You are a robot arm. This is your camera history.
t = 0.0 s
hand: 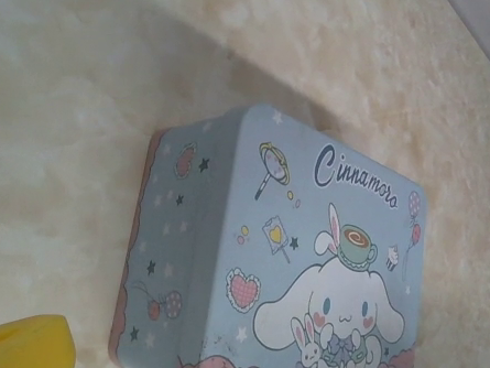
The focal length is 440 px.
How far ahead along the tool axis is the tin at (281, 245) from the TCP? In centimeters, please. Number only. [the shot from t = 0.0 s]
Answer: 9.0
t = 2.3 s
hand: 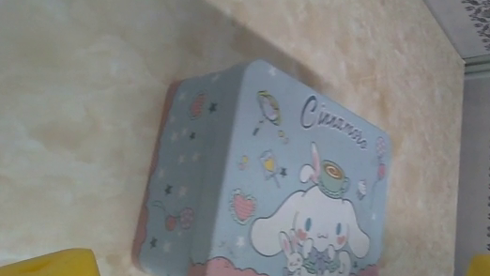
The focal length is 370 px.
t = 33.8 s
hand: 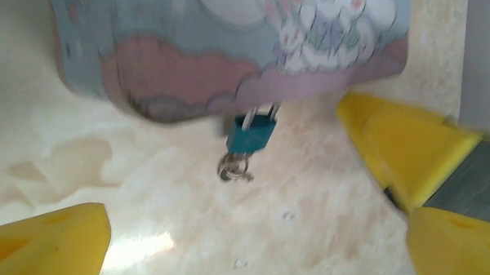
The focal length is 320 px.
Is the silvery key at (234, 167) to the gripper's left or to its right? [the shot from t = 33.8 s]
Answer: left
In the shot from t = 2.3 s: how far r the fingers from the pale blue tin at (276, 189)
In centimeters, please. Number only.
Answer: 11.1
